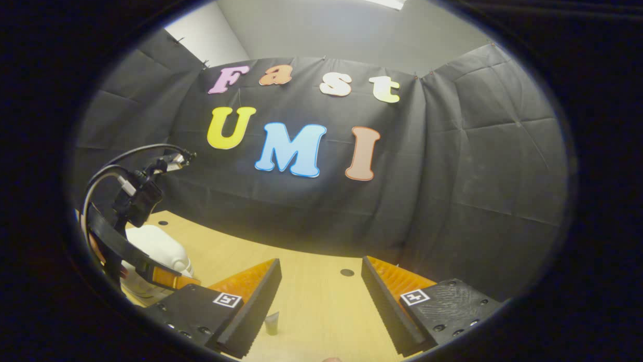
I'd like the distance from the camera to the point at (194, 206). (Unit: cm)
I'd say 77.1 cm.

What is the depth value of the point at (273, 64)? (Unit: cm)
80.9 cm, roughly.

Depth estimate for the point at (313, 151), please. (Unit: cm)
The point at (313, 151) sits about 78.4 cm away.

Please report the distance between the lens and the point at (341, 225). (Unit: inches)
Its depth is about 30.7 in.

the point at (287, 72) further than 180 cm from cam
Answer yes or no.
No.

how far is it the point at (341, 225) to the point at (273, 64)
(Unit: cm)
About 122.4 cm apart.

